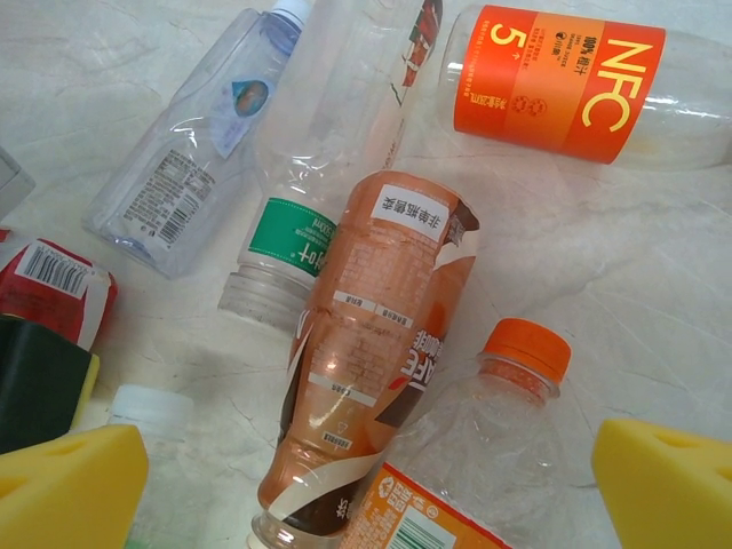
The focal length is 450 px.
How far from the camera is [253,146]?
0.704ft

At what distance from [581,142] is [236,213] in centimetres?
18.5

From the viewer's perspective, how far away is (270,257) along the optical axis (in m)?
0.195

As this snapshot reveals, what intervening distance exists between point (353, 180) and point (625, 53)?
0.121 metres

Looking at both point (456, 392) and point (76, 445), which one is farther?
point (456, 392)

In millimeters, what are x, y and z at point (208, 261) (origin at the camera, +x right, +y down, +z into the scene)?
(-87, -8, 256)

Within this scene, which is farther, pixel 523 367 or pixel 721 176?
pixel 721 176

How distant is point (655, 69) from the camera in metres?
0.176

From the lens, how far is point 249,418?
214 mm

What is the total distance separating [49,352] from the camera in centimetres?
18.3

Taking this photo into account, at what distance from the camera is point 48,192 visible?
1.014 ft

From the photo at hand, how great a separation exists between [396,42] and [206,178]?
0.115m

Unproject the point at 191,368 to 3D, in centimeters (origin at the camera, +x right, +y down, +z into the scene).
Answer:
(-8.7, 4.8, 23.1)

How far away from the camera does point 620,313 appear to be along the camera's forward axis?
7.71 inches

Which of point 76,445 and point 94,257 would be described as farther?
point 94,257

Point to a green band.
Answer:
(289, 233)

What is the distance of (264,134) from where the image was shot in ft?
0.692

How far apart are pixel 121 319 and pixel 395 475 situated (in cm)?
18.7
